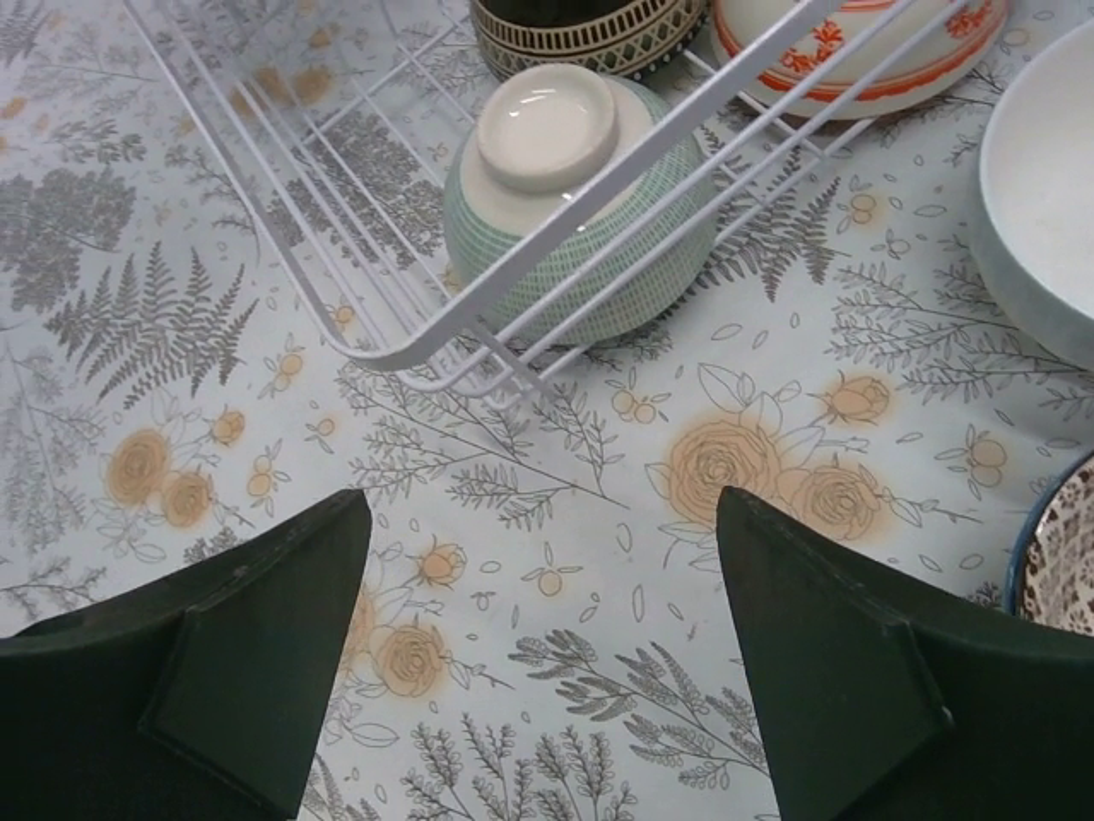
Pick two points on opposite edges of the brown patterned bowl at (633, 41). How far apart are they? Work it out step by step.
Physical size ≈ 9.6 cm
Edges: (477, 40), (691, 40)
Size in the image = 691 - 477 = 214 px
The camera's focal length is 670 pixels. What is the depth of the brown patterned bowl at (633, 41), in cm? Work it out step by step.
Distance = focal length * physical size / size in the image = 670 * 9.6 / 214 = 30.1 cm
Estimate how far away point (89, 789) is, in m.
0.064
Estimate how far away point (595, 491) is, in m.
0.264
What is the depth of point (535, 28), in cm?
27.7
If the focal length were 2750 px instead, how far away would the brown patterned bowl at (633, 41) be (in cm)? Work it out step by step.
Distance = focal length * physical size / size in the image = 2750 * 9.6 / 214 = 123.4 cm
